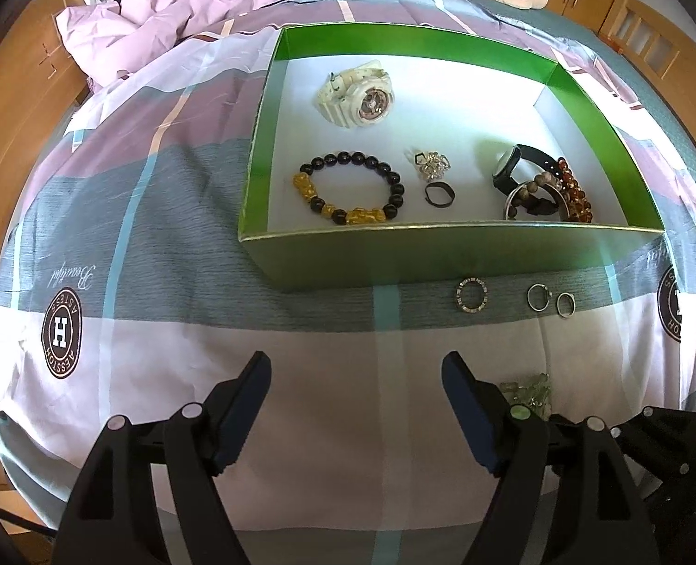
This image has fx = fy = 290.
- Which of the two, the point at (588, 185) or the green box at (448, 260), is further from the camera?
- The point at (588, 185)
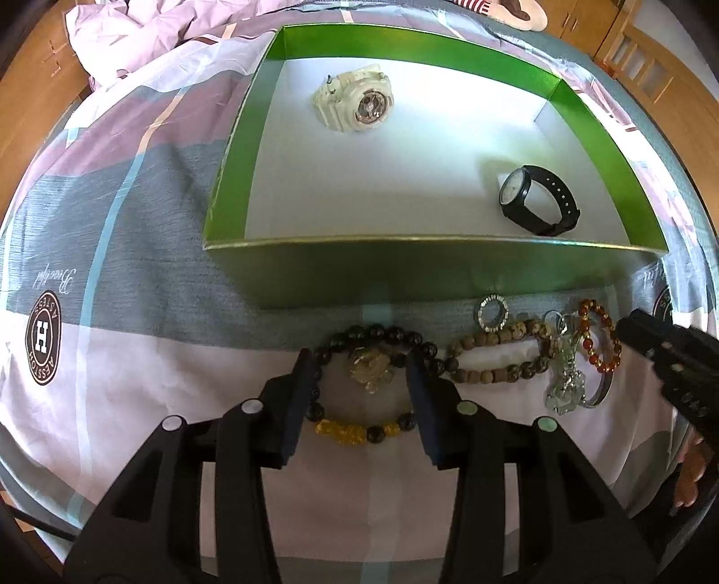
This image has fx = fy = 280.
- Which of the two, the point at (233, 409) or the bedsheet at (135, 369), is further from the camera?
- The bedsheet at (135, 369)
